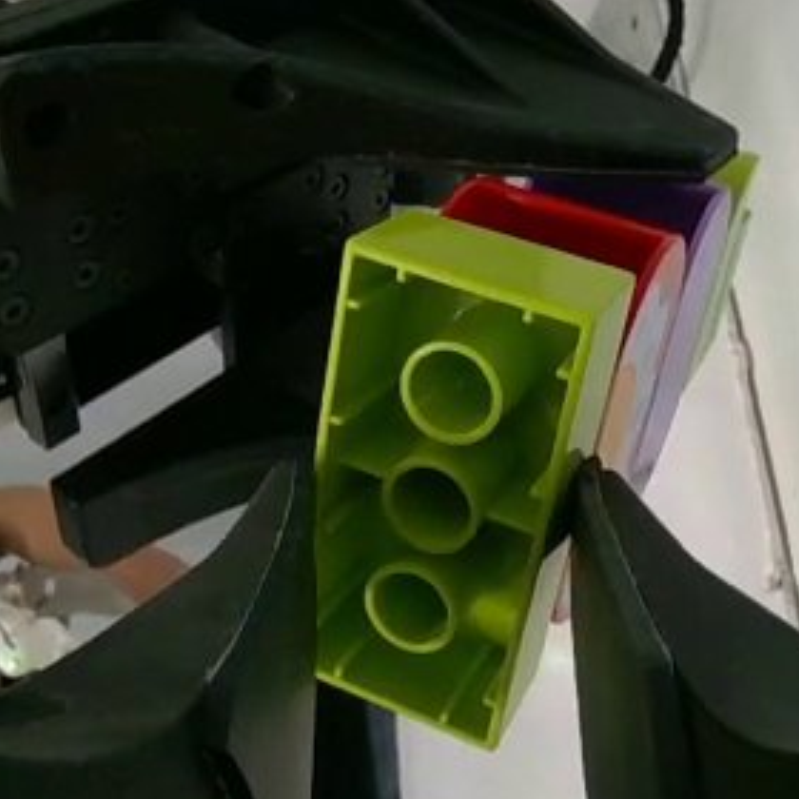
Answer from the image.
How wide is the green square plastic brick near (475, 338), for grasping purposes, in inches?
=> About 1.2 inches, judging by the image.
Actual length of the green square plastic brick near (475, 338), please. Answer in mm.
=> Roughly 63 millimetres at its longest.
